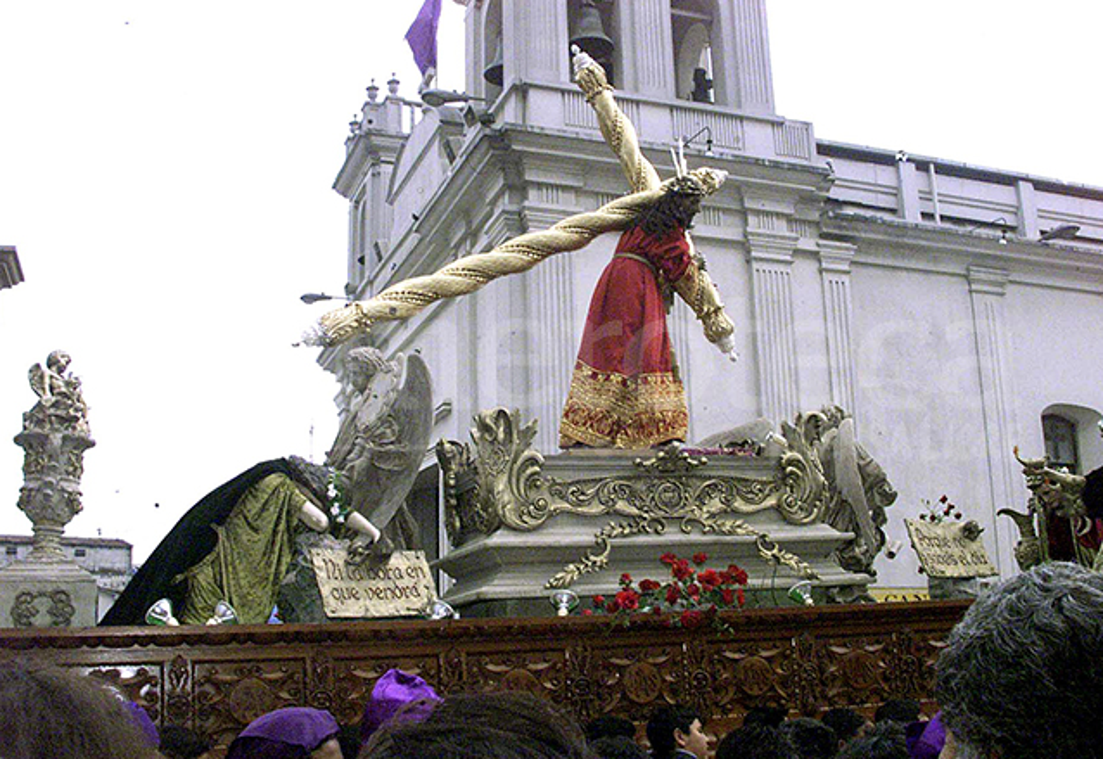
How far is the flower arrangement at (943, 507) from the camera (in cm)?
999.2
